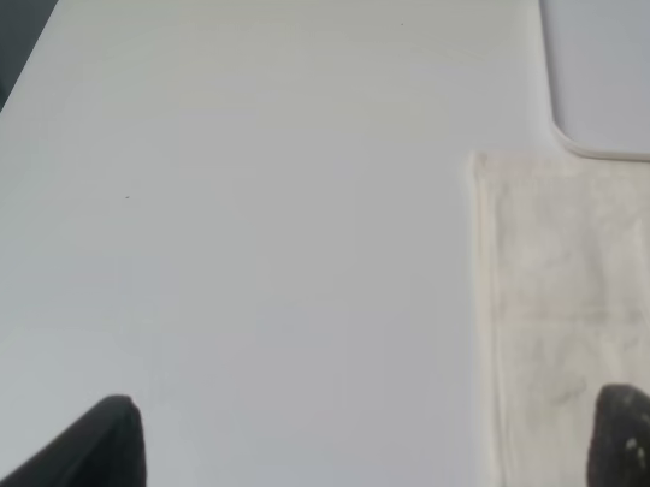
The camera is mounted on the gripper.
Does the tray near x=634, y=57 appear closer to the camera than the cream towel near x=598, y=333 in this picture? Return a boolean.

false

